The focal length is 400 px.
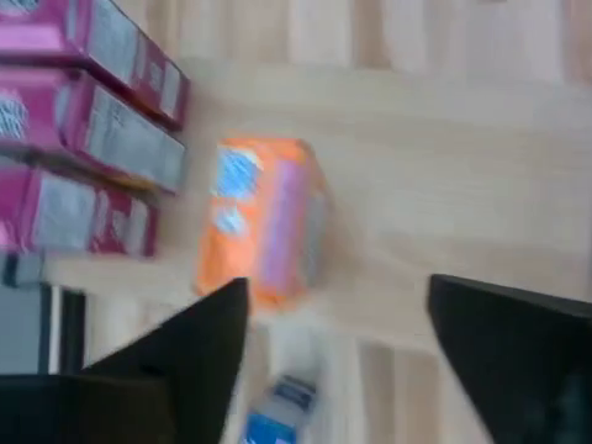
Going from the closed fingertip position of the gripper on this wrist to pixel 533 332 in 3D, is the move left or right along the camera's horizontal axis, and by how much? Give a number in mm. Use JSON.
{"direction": "right", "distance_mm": 30}

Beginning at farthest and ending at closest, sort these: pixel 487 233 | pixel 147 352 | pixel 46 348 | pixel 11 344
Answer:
pixel 11 344, pixel 46 348, pixel 487 233, pixel 147 352

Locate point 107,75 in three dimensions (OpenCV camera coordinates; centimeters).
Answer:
(-10.5, -8.2, 22.3)

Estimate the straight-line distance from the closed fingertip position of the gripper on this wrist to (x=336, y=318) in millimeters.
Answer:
172

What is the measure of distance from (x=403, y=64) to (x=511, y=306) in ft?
1.43

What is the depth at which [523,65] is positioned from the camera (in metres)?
0.43

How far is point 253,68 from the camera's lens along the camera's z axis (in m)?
0.33

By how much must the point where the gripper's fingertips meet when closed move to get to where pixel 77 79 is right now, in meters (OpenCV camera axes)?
(-0.121, -0.092, 0.092)

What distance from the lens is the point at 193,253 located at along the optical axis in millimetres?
303

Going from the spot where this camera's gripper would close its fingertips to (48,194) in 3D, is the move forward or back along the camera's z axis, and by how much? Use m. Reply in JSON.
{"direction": "forward", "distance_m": 0.093}

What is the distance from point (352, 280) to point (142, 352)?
0.22m

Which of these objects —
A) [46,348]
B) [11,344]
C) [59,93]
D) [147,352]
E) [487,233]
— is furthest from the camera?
[11,344]

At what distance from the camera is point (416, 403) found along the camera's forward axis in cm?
40.4

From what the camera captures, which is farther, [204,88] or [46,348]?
[46,348]

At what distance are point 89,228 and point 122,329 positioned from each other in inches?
10.91

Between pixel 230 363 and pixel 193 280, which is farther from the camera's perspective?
pixel 193 280

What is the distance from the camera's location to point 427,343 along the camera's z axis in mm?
260

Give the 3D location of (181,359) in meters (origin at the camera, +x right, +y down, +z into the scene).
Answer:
(-0.018, 0.022, 0.064)

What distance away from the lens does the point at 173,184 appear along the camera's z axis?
0.972ft

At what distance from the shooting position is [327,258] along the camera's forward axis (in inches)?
11.15

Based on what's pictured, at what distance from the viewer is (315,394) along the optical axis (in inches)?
16.52

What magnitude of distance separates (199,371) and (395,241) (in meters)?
0.23

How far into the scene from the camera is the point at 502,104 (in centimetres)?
28.3

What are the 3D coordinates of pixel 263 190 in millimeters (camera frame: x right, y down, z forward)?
(-14, -13, 170)

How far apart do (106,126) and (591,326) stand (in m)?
0.23

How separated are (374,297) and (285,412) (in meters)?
0.15

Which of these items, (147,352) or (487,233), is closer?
(147,352)
